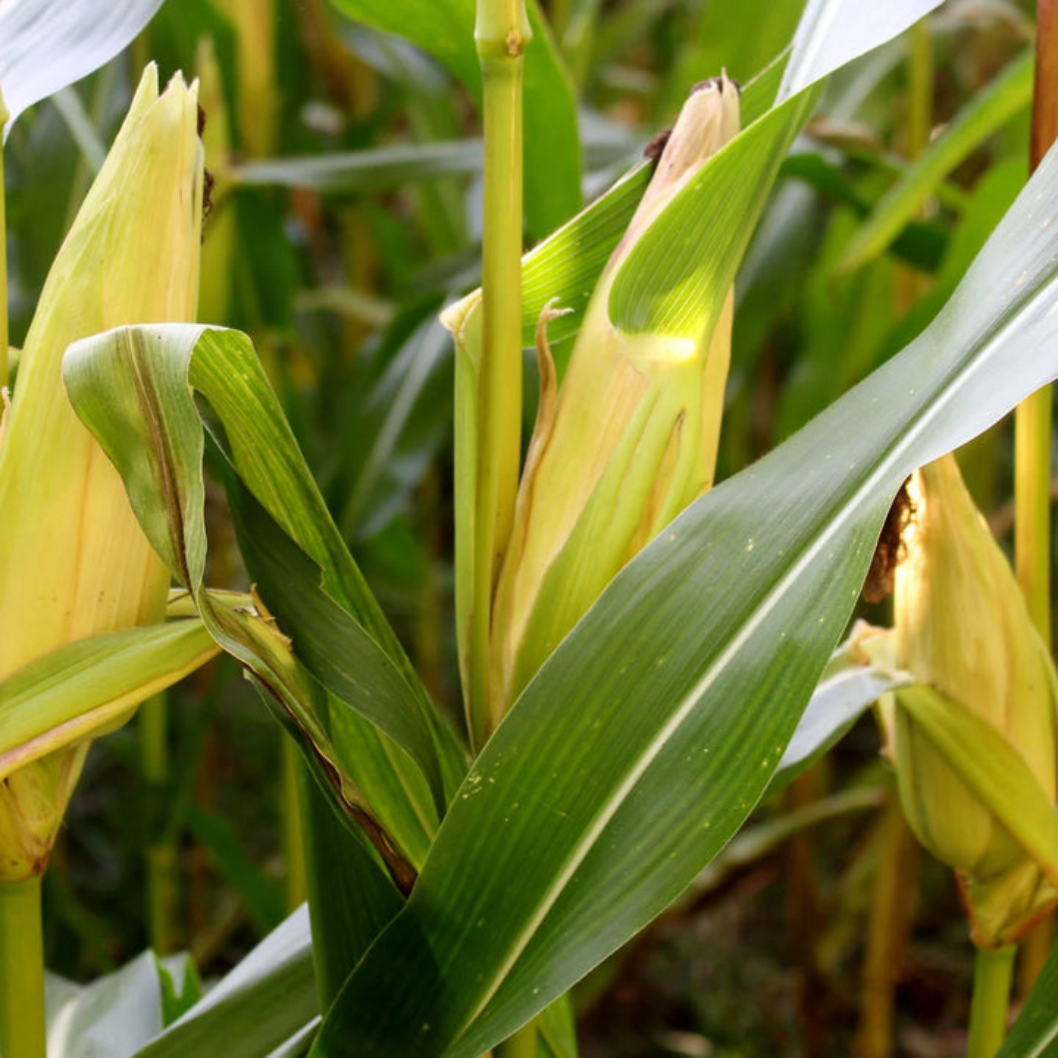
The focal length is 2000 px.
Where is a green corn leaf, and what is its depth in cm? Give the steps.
Position in the image: (285, 488)
Edges: (122, 329), (431, 832)
Apparent size = sqrt((431 - 122)**2 + (832 - 329)**2) = 590 px
True size ~ 18.0 cm
Depth = focal length * true size / apparent size = 2000 * 18.0 / 590 = 61.0 cm
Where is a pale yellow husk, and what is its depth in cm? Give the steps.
Position in the image: (610, 435)
Edges: (500, 713), (733, 87)
Apparent size = sqrt((733 - 500)**2 + (713 - 87)**2) = 668 px
True size ~ 21.6 cm
Depth = focal length * true size / apparent size = 2000 * 21.6 / 668 = 64.7 cm
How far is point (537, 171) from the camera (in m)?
0.90
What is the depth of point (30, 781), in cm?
63.4
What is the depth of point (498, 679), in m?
0.65
